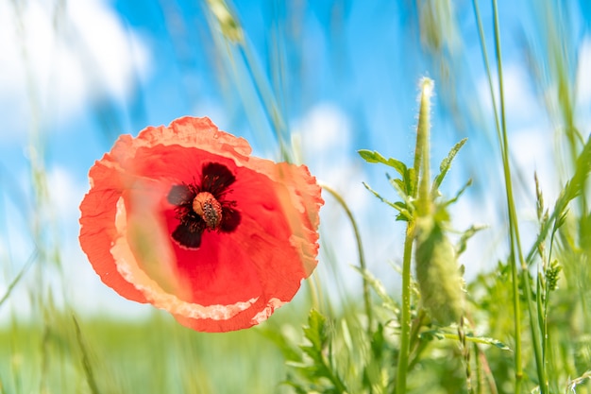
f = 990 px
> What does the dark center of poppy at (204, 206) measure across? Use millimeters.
23 millimeters
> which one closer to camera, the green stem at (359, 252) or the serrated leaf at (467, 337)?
the serrated leaf
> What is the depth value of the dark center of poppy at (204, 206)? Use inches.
11.5 inches
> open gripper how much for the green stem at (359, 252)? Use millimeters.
2 millimeters
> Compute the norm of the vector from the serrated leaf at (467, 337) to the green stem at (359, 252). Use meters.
0.058 meters
